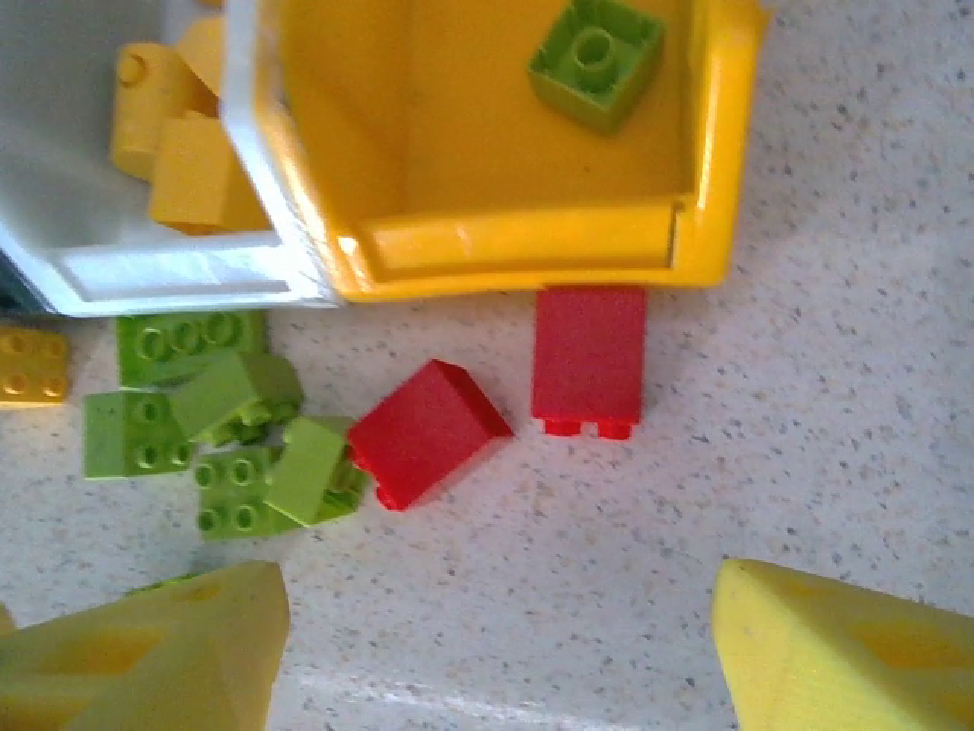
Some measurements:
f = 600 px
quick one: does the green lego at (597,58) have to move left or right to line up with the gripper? left
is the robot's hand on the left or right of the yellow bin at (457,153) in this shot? right
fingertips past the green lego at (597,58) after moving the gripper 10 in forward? yes
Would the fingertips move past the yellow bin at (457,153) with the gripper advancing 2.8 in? no
